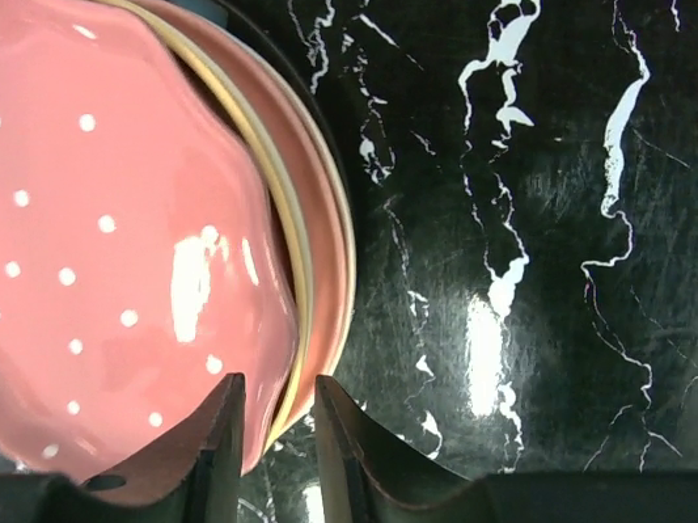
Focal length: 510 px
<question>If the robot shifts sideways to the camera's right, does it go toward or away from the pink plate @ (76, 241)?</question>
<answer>Away from</answer>
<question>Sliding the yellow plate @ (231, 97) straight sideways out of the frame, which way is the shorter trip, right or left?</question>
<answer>Left</answer>
